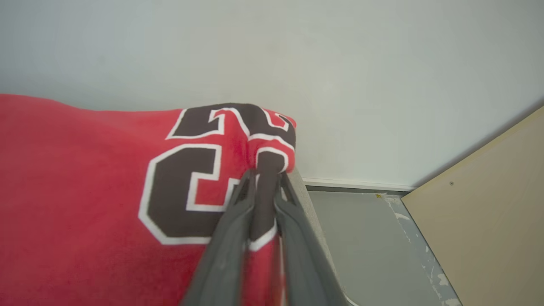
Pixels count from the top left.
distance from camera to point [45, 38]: 249 mm.
